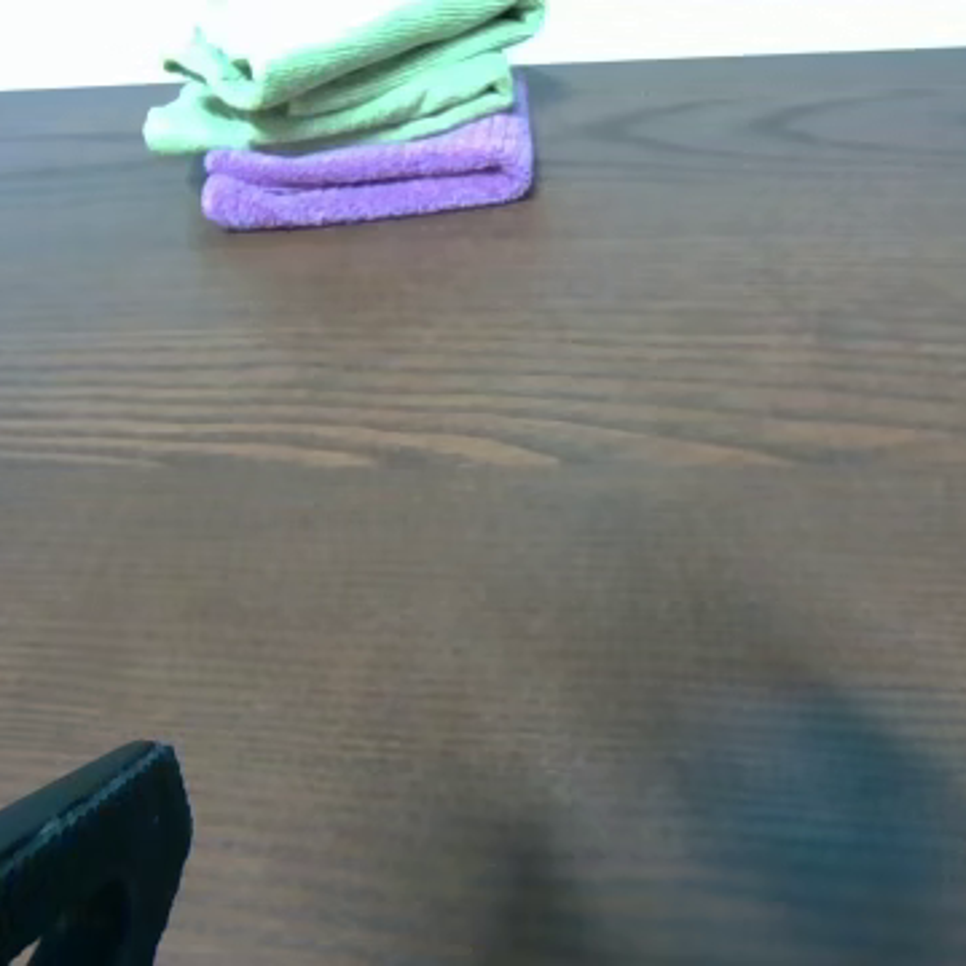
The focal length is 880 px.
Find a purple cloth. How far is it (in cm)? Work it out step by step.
Pixel: (460, 170)
Edge pixels: (204, 213), (530, 136)
Size in the image = √((530 - 204)² + (213 - 136)²) = 335 px
Real size ≈ 15.5 cm
Distance = focal length × real size / size in the image = 880 × 15.5 / 335 = 40.7 cm
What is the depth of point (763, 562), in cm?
25.3
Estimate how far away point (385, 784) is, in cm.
21.2
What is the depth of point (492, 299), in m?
0.358
